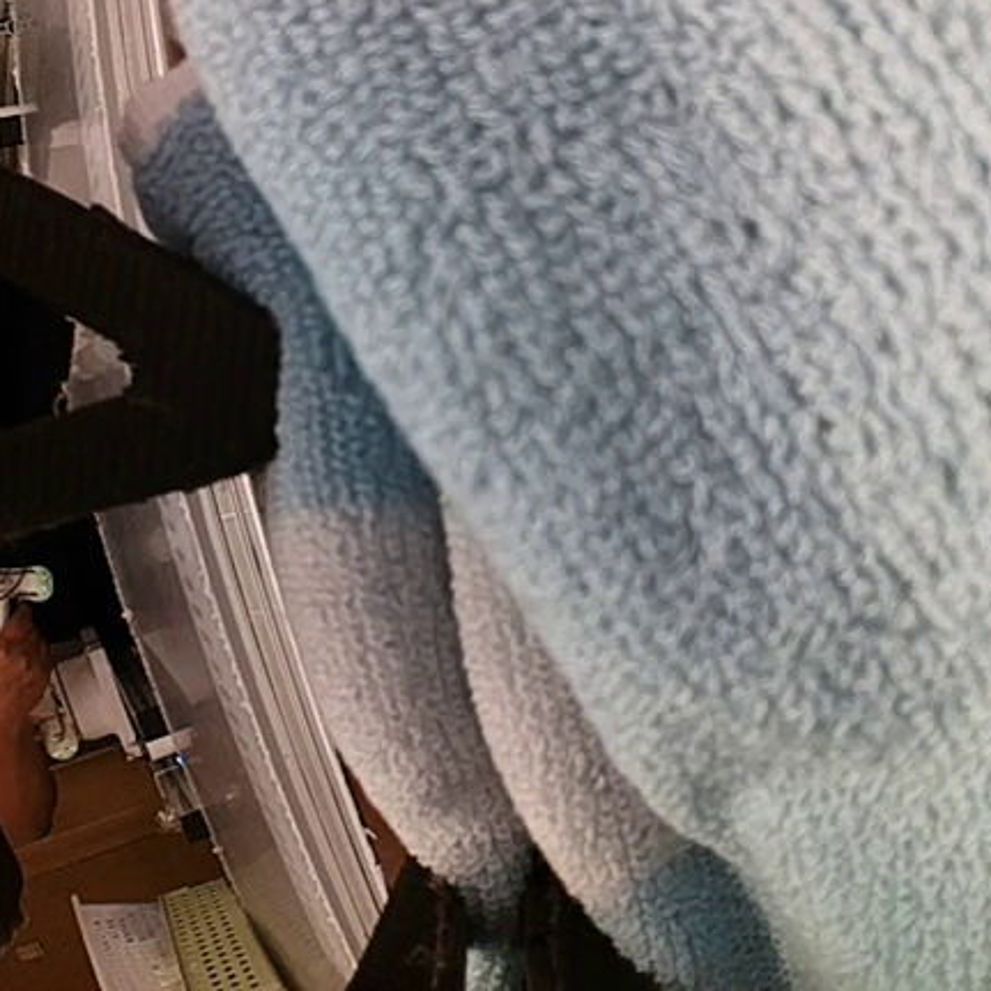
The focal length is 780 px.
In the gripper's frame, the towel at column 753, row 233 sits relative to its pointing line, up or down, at 79 millimeters up.
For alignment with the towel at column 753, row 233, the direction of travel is right.
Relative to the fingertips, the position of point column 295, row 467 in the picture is higher.
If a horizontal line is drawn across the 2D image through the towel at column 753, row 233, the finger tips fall below it.
